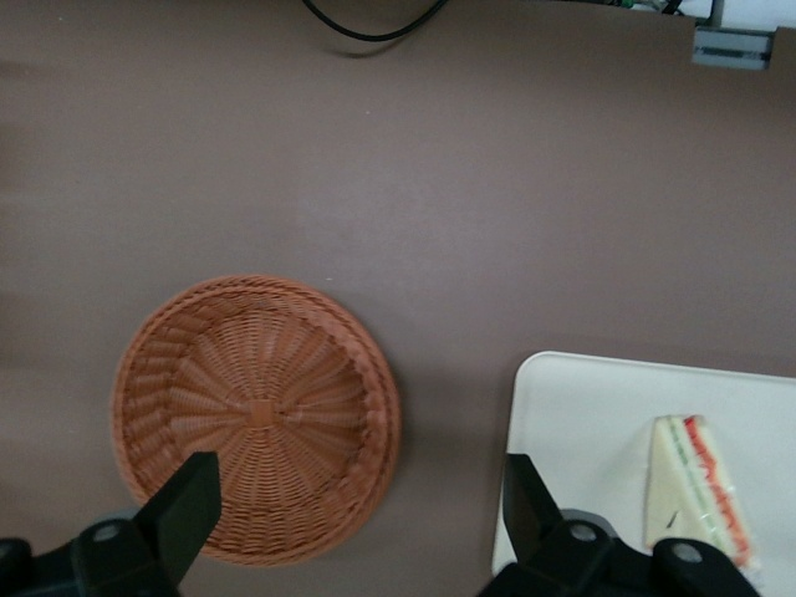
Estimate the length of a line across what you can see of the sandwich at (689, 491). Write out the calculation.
Real size ~ 8.9 cm
Endpoints: (646, 491), (734, 491)
Size in the image = 734 - 646 = 88 px
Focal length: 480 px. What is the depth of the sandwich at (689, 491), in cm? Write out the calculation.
Distance = focal length * real size / size in the image = 480 * 8.9 / 88 = 48.5 cm
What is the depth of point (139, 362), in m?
0.486
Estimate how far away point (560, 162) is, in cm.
50.3
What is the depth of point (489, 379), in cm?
51.4
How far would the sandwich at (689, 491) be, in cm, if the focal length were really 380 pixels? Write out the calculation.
Distance = focal length * real size / size in the image = 380 * 8.9 / 88 = 38.4 cm
